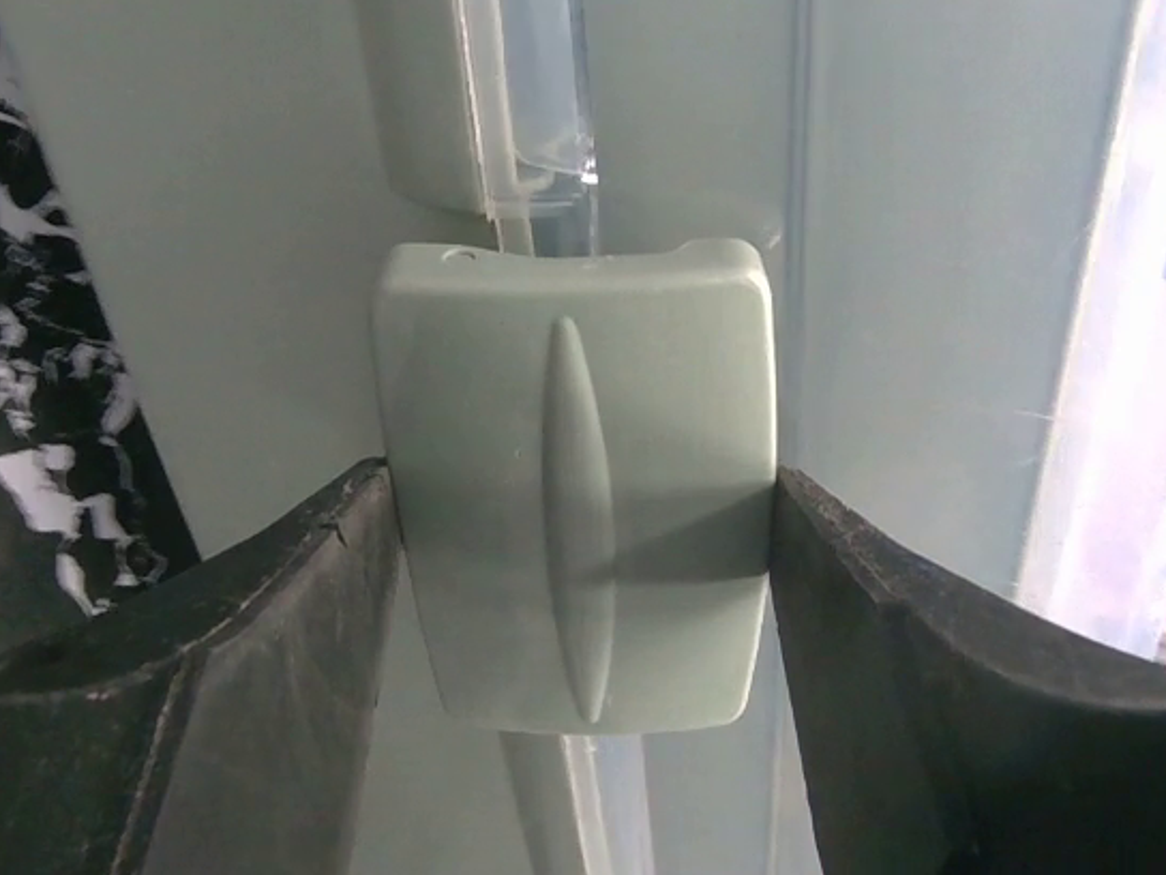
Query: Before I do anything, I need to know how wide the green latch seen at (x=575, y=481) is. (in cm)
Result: 5.5 centimeters
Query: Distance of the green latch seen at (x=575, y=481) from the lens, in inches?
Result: 5.4 inches
